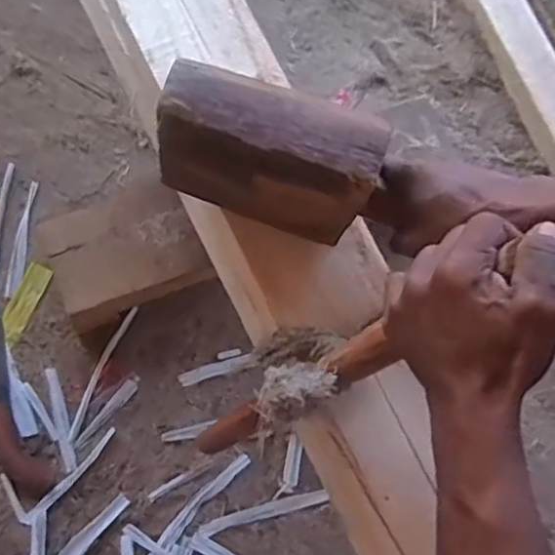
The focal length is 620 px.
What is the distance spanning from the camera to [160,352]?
0.81m

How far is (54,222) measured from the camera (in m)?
0.76

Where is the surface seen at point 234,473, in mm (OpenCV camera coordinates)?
(-59, 260, 785)

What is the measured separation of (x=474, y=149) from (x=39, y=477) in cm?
73.9

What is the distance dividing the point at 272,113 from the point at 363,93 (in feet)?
1.63

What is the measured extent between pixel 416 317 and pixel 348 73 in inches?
26.36

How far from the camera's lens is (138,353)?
0.81 meters

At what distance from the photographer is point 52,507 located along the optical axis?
70.0 centimetres

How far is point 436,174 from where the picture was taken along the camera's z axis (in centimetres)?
53.0

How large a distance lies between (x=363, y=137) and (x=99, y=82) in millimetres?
548

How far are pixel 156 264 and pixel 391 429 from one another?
0.34 m

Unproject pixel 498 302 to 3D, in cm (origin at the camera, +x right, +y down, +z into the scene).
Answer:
(11.4, 1.7, 35.5)

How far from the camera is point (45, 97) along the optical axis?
34.92 inches

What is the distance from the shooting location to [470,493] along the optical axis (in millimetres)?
343

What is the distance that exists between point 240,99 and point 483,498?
334 millimetres

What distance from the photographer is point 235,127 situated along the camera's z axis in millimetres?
497

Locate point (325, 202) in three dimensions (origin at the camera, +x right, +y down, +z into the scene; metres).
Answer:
(0.033, -0.056, 0.518)

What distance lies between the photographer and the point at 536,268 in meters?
0.36
